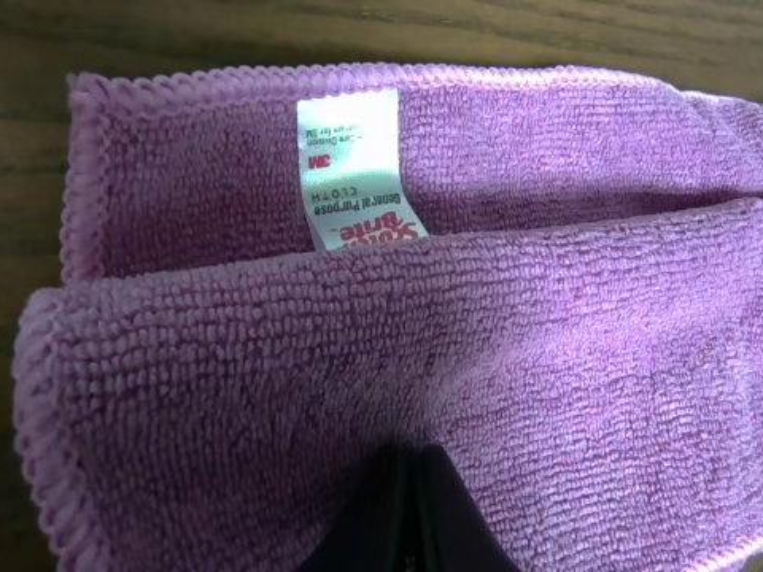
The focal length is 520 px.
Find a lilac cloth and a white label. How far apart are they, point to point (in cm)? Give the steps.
Lilac cloth: at (647, 364), depth ~ 11.4 cm
White label: at (358, 207), depth ~ 9.8 cm
Offset across the image ~ 7.1 cm
Depth offset = 11.4 - 9.8 = 1.6 cm
Distance = sqrt(offset across the image**2 + depth offset**2) = sqrt(7.1**2 + 1.6**2) = 7.3 cm
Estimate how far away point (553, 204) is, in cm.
11.7
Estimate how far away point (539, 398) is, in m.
0.103
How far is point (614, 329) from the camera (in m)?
0.107
